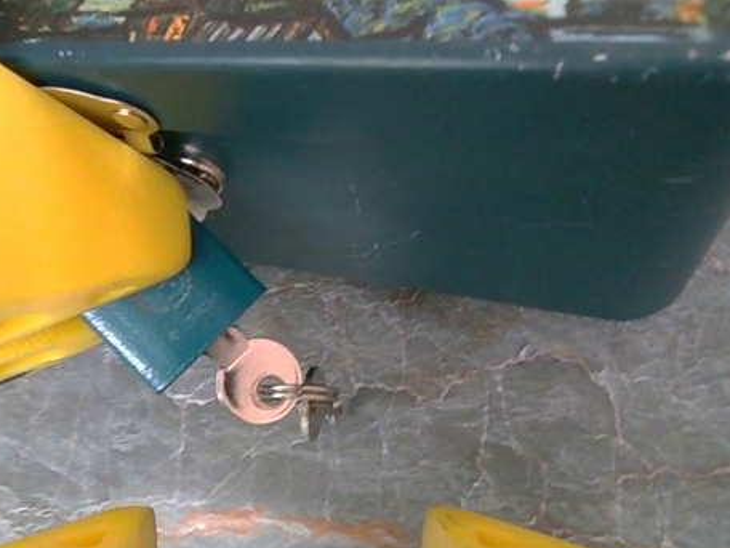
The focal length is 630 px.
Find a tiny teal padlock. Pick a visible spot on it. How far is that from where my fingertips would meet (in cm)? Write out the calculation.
Where the fingertips would meet: at (290, 536), depth: about 9.3 cm
Tiny teal padlock: at (159, 329), depth: about 10.4 cm
Forward = object depth - fingertip depth = 10.4 - 9.3 = 1.1 cm
Right of the fingertips: about -2.2 cm
Down from the fingertips: about -3.0 cm
Distance = sqrt(forward^2 + right^2 + down^2) = sqrt(1.1^2 + (-2.2)^2 + (-3.0)^2) = 3.9 cm
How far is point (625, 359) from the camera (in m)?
0.13
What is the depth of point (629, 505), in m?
0.12
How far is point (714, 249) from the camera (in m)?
0.13
